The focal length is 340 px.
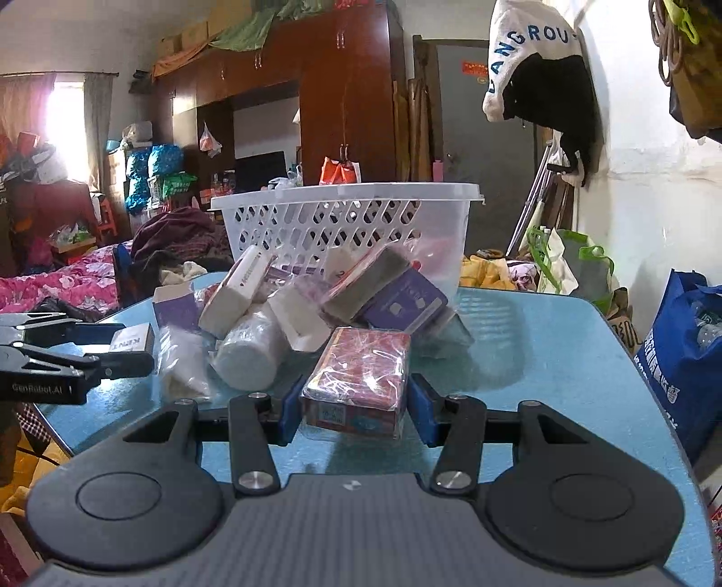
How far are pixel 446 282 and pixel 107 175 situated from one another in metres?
3.975

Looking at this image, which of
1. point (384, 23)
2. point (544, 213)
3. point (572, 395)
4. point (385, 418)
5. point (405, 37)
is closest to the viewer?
point (385, 418)

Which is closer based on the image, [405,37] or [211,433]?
[211,433]

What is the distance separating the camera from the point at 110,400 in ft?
0.646

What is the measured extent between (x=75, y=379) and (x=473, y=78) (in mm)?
2906

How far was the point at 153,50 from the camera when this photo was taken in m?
2.591

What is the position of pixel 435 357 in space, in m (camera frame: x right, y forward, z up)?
(0.059, 0.245, -0.041)

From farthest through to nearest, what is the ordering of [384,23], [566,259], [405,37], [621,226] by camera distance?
[405,37] > [384,23] > [621,226] > [566,259]

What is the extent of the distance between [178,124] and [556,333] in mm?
3719

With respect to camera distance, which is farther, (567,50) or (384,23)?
(384,23)

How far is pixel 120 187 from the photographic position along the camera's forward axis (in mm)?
2770

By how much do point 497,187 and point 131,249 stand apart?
252.7 centimetres

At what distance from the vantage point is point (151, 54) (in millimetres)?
2622

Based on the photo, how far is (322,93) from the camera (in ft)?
7.414

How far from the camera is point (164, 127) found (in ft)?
9.277

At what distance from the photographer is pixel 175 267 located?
104.8cm

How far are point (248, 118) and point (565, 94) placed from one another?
119.24 inches

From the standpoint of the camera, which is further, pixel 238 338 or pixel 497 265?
pixel 497 265

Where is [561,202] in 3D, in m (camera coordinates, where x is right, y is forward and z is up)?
(1.002, 1.386, 0.491)

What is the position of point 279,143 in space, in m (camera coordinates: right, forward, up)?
(-0.761, 2.974, 1.549)

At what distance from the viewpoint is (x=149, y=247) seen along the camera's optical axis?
1246 mm

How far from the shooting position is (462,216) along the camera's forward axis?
26.6 centimetres

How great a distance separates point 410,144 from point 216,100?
6.093 feet
